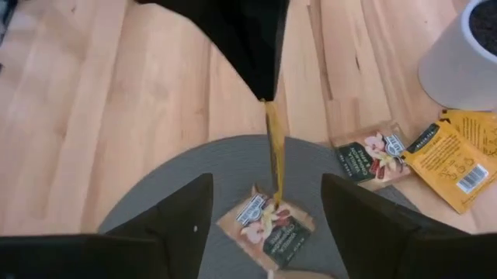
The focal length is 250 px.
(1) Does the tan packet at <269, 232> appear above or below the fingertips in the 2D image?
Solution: Below.
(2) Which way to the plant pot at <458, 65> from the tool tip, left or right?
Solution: Right.
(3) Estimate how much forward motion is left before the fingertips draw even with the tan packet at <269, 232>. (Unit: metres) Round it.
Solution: 0.10m.
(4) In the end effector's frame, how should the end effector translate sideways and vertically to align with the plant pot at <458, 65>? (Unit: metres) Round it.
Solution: Right: 0.19m, up: 0.04m.
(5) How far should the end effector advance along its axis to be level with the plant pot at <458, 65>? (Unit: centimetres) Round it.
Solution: 15cm.
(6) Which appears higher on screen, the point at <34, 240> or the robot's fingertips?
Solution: The robot's fingertips.
